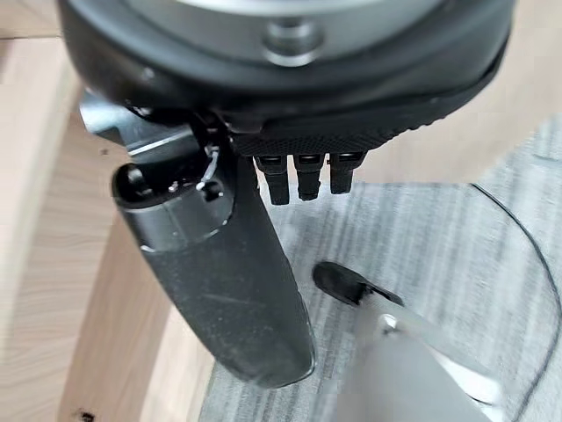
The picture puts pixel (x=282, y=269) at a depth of 8.1 cm.
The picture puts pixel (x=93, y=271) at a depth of 57.6 cm.
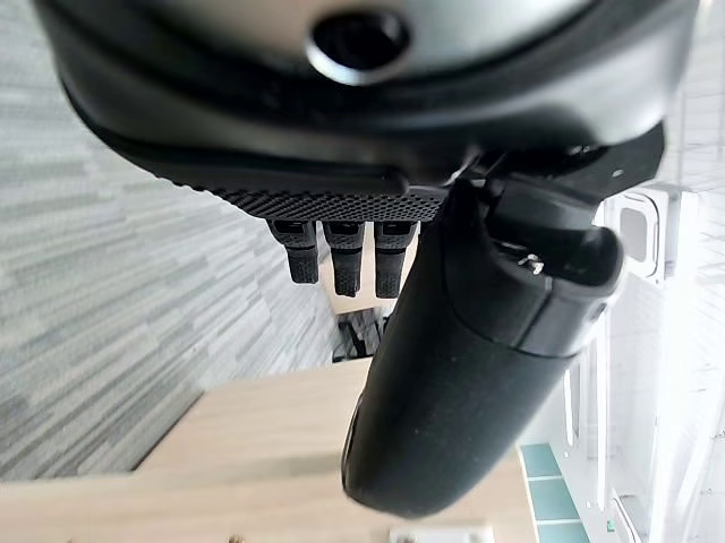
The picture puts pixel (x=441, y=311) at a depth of 6.2 cm.
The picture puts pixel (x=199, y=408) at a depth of 99.3 cm.
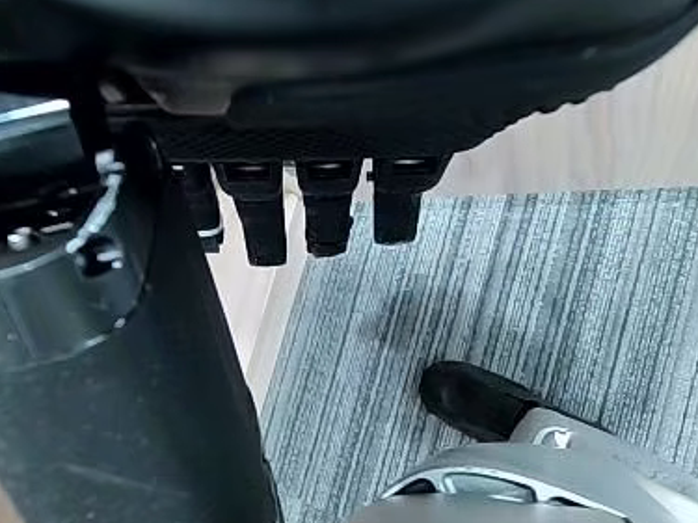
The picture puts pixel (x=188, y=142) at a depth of 7.1 cm.
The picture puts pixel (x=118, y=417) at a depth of 6.0 cm.
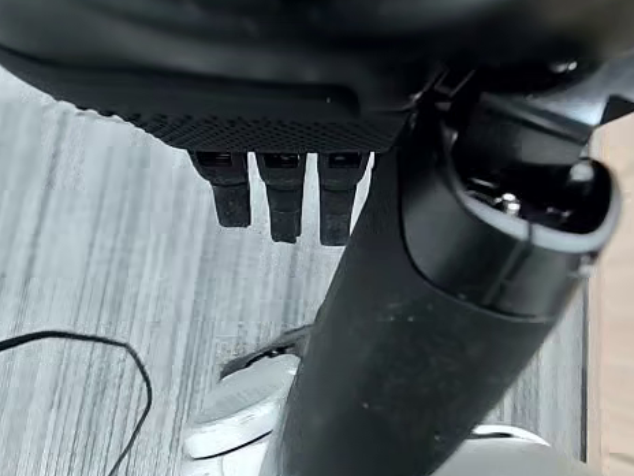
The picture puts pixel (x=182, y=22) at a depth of 4.8 cm.
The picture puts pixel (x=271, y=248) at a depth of 60.9 cm.
